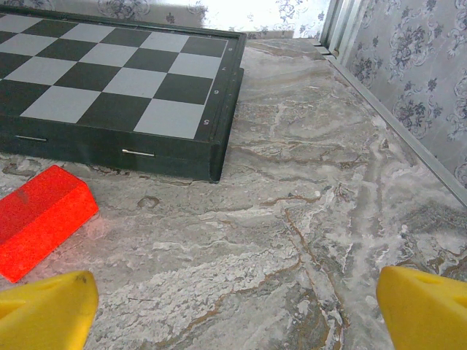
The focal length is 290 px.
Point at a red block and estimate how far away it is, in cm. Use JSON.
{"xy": [41, 214], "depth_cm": 15.4}
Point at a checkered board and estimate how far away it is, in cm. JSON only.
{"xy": [80, 76], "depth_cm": 23.0}
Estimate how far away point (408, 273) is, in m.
0.08
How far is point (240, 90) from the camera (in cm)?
30.8
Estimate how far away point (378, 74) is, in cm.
40.2
